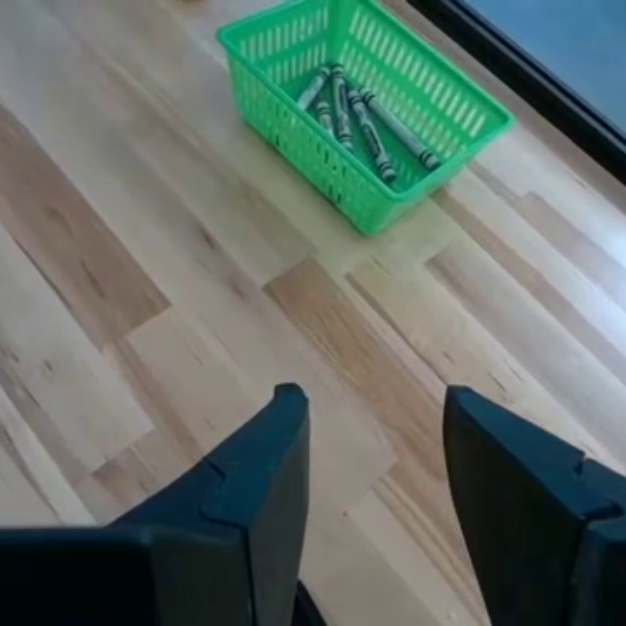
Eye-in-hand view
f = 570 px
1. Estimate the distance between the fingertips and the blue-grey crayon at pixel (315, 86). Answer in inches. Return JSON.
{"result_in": 12.9}
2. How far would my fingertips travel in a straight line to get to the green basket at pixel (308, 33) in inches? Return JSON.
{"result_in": 13.1}
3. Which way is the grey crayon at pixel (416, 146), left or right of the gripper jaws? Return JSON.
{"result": "right"}
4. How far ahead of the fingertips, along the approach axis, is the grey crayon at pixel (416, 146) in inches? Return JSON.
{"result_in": 11.7}
